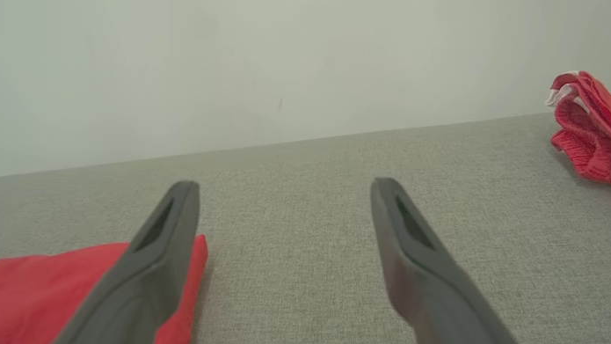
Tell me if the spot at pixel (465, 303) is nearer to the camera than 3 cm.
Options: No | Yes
No
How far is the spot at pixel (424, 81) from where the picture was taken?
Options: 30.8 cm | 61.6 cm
61.6 cm
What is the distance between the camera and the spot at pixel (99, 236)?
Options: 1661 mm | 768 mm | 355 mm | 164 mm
355 mm
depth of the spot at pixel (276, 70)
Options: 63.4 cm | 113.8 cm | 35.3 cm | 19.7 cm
63.4 cm
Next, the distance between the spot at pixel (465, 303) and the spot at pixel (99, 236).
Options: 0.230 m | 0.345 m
0.345 m
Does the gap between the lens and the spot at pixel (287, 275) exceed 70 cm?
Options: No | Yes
No
